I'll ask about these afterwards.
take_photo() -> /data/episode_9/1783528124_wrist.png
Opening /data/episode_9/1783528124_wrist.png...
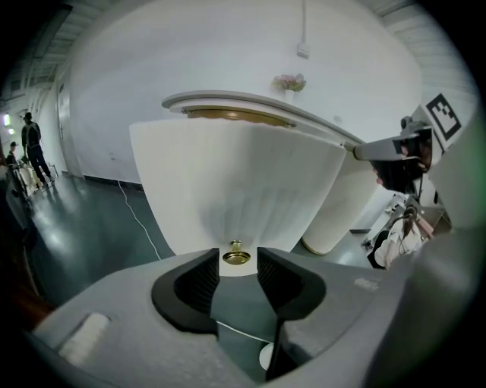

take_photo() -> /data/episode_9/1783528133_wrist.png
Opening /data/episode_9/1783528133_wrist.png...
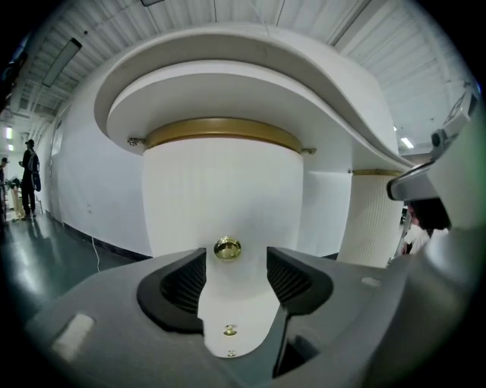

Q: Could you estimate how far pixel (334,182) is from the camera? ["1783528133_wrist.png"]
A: 68.1 centimeters
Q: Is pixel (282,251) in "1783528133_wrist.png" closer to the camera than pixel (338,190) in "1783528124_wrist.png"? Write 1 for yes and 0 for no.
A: 1
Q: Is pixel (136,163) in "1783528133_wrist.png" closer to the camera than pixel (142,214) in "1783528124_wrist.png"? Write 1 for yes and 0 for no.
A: 1
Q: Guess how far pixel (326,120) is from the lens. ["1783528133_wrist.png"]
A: 10.2 centimeters
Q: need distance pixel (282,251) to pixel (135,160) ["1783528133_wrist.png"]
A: 95.5 centimeters
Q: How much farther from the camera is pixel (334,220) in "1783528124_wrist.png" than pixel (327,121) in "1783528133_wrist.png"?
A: 46.9 centimeters
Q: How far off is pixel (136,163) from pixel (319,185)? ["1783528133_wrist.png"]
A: 123.2 centimeters
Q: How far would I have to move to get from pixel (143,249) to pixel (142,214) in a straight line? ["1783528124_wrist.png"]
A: 33.6 centimeters
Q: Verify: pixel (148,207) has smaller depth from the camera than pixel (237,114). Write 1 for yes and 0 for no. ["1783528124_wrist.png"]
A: 0
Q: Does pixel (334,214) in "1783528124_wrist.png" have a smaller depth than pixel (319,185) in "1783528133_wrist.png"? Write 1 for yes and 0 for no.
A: 1
